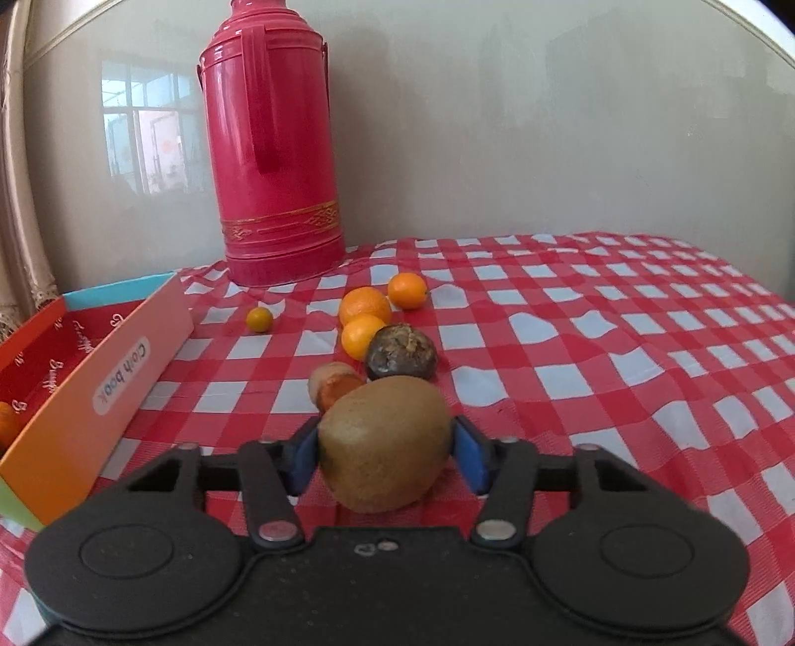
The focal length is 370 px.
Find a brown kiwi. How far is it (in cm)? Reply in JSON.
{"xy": [385, 443], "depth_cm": 11.2}
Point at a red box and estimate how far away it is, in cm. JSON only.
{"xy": [100, 378], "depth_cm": 17.0}
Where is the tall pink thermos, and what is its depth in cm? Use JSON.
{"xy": [274, 149], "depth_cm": 32.0}
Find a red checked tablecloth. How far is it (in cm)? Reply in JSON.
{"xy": [596, 358], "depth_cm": 22.3}
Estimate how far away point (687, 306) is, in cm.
28.0
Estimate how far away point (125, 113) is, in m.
0.405
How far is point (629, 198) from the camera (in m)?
0.482
